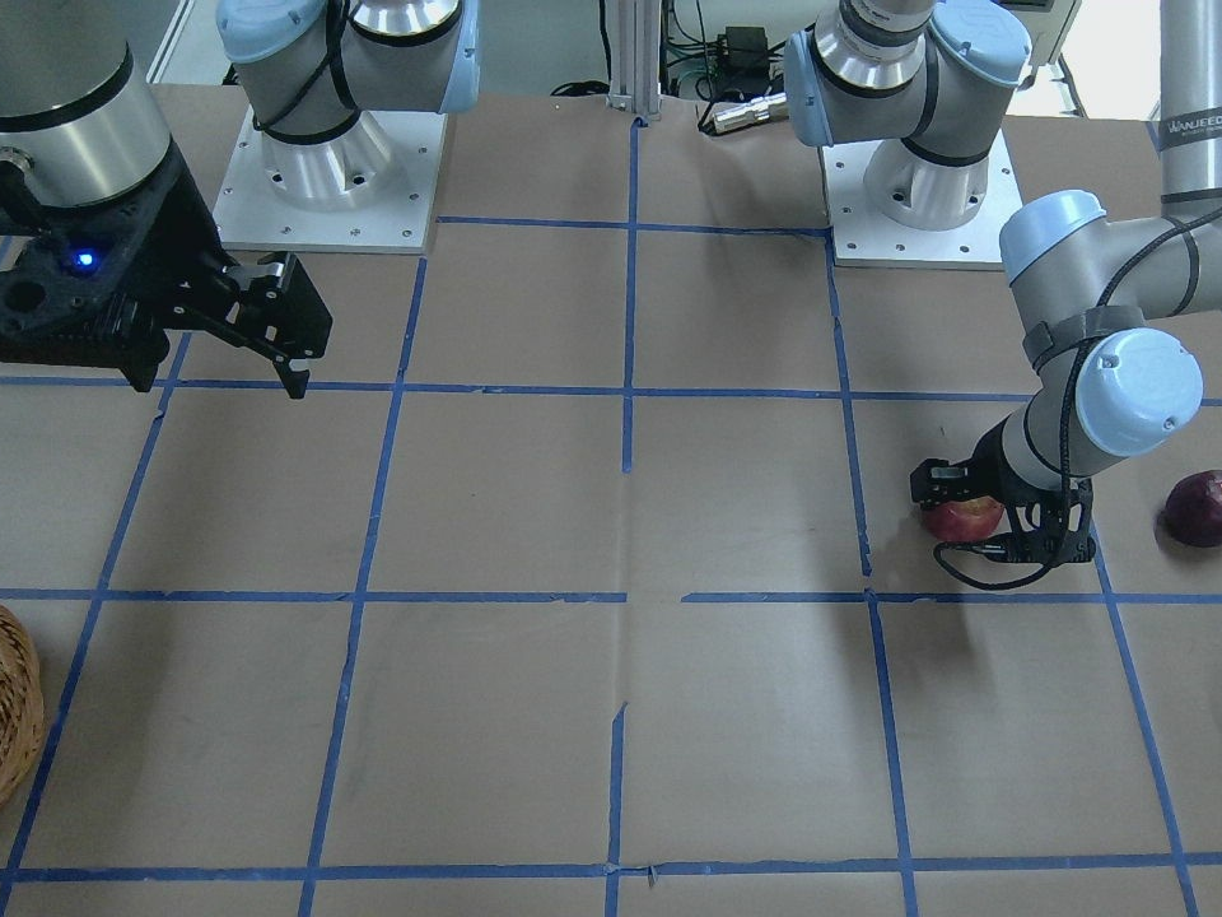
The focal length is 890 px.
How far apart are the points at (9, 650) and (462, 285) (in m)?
0.56
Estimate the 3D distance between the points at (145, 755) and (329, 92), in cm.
67.2
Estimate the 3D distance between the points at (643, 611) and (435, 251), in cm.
51.4
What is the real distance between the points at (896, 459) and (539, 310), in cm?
43.9
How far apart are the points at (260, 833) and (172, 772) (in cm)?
9.8
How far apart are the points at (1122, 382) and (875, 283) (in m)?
0.53
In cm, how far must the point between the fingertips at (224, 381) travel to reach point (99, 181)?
18.4
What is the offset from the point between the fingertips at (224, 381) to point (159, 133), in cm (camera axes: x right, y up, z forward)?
5.0, 9.7, -15.0
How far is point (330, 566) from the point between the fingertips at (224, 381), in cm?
34.9
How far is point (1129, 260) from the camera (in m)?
0.62
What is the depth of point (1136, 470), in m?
0.95
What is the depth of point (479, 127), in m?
1.16
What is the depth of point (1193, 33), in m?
0.62
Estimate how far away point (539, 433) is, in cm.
93.9
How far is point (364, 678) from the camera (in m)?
0.80
